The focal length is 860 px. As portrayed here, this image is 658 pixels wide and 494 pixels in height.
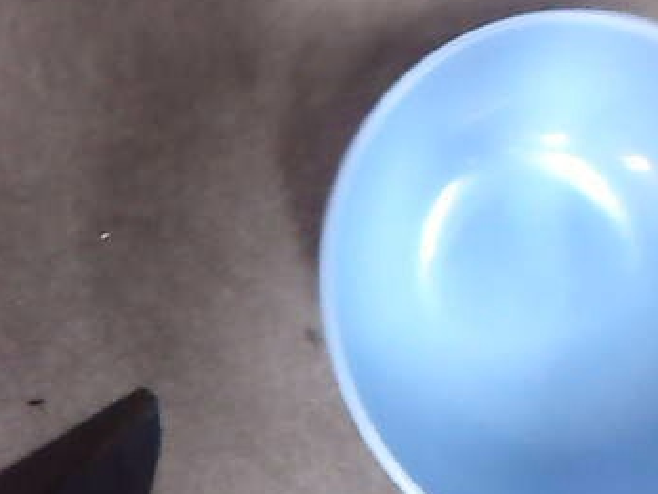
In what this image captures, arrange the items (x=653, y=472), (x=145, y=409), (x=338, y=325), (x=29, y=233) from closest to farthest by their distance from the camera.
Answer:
(x=145, y=409)
(x=338, y=325)
(x=653, y=472)
(x=29, y=233)

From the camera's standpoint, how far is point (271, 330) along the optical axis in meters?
0.252

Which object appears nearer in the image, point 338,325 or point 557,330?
point 338,325

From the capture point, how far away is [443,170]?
24.3cm

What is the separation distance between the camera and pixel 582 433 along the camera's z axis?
0.240 meters

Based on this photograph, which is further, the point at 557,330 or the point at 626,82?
the point at 557,330

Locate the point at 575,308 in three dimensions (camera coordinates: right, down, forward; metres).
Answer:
(0.073, 0.018, 0.252)

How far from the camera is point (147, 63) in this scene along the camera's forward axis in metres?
0.256

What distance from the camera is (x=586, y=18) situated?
213 millimetres

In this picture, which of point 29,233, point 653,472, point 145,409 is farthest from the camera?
point 29,233

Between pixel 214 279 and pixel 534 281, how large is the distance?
9.3 centimetres

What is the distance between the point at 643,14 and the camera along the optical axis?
10.72 inches

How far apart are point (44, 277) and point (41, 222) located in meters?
0.015

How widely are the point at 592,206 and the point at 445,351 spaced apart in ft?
0.205

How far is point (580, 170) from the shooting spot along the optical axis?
0.251 meters

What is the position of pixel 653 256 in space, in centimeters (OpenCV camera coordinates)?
(9.6, 0.3, 25.0)

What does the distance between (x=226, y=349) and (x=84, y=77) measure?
0.087 meters

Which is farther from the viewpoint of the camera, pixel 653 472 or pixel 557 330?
pixel 557 330

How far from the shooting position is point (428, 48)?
0.264 m

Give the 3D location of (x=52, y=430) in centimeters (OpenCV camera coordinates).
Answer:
(-7.2, 4.8, 24.4)

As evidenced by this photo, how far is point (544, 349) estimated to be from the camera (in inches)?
9.82

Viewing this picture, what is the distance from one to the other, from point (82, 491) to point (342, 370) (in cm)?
10.0

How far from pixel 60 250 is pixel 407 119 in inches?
4.08
